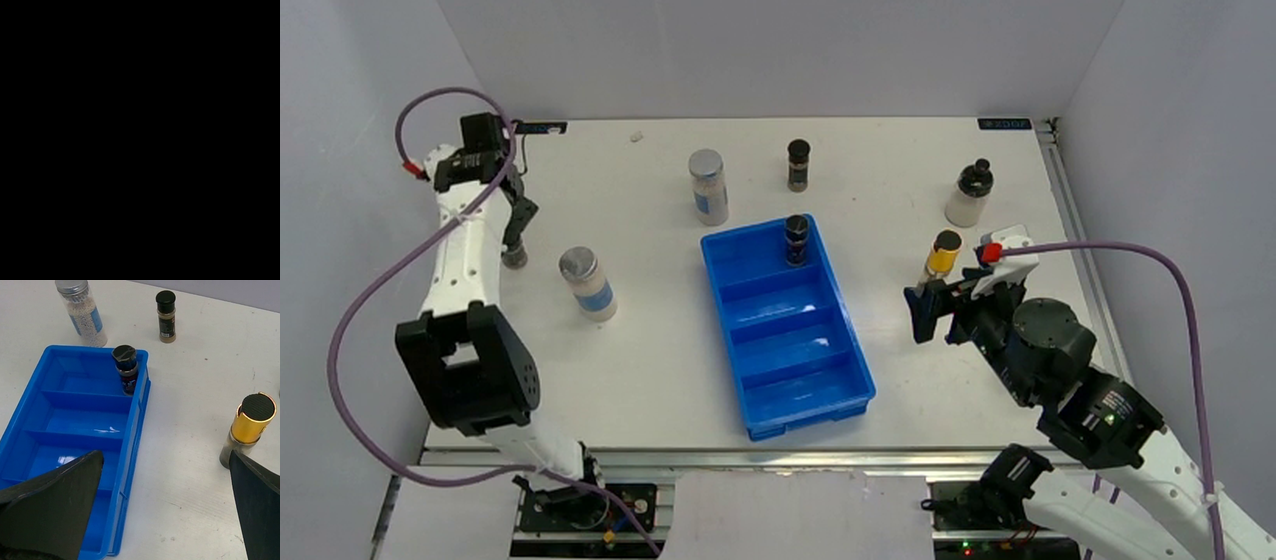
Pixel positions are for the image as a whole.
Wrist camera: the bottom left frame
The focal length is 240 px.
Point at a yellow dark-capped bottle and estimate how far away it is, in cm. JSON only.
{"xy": [251, 430], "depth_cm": 28.8}
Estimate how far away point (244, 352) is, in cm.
54.7
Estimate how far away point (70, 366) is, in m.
0.487
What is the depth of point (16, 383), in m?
0.519
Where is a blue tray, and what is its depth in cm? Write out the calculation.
Position in the image: (60, 433)
Opposite edges: (3, 435), (136, 460)
Size in pixels = √((136 − 3)² + (460 − 435)²) = 135 px
Physical size ≈ 21.0 cm
Depth = focal length × physical size ÷ size in pixels = 240 × 21.0 ÷ 135 = 37.3 cm
